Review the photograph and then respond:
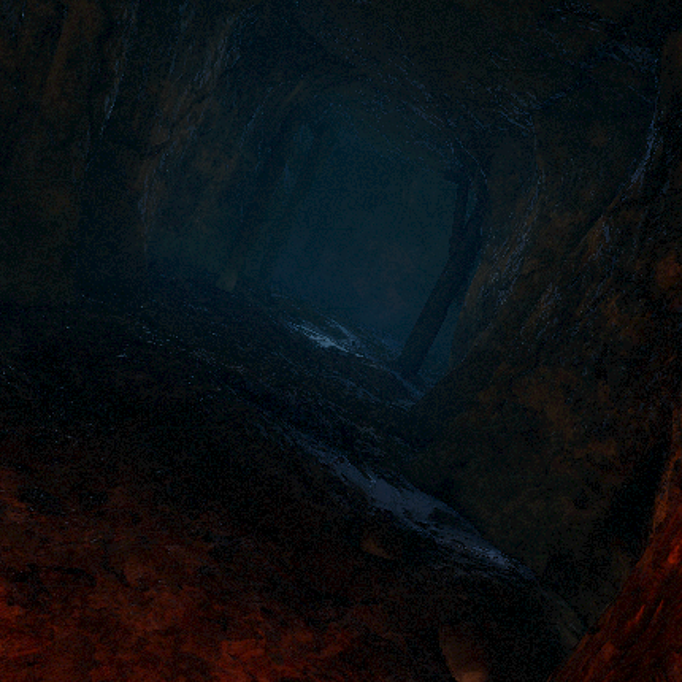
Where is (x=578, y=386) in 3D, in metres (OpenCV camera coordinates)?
(2.07, 0.40, 4.19)

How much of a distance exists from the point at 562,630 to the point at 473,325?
6.03 metres

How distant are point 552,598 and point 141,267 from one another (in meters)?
6.15

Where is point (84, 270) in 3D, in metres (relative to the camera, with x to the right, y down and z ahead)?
(-3.00, -0.80, 6.51)

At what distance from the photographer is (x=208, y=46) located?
705cm

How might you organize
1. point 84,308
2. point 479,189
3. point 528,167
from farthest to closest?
point 479,189, point 528,167, point 84,308

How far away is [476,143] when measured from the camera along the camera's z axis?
8.70m

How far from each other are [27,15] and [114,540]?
13.4ft

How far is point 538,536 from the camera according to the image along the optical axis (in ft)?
12.6

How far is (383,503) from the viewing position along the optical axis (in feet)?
14.2

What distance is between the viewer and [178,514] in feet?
10.2

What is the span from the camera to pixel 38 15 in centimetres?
449

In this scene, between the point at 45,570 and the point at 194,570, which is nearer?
the point at 45,570

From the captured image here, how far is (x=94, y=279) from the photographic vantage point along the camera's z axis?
21.6 feet

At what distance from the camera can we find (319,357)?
335 inches

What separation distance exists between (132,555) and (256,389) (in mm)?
2998

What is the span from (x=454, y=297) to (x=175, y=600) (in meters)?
9.30

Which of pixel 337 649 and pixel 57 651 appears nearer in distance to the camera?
pixel 57 651

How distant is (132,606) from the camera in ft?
7.23

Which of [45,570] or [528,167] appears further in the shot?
[528,167]

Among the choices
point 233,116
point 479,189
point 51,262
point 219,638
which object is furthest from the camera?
point 479,189

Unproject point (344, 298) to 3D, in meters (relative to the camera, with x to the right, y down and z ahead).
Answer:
(0.19, -1.18, 15.23)

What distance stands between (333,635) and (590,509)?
83.6 inches
